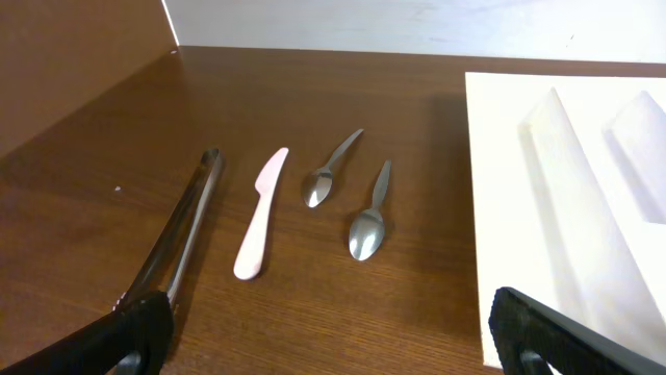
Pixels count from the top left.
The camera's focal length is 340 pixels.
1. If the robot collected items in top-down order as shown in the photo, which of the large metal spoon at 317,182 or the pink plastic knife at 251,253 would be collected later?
the pink plastic knife
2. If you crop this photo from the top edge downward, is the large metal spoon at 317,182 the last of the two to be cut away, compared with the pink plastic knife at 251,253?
no
